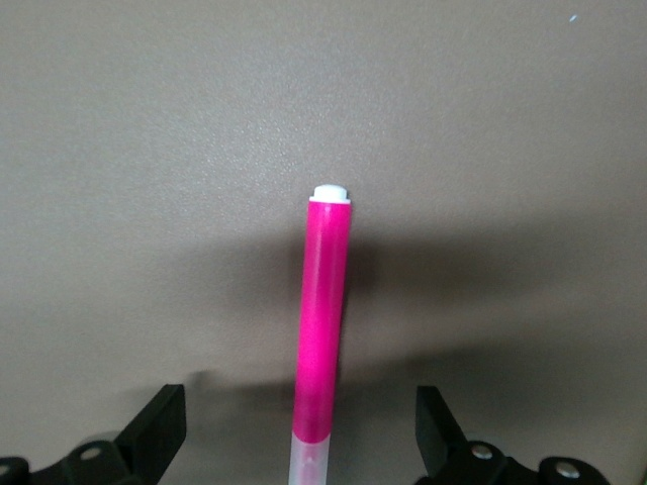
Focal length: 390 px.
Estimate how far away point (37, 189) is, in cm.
14.8
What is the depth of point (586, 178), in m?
0.142
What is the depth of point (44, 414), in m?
0.159
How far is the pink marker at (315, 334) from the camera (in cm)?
14.6
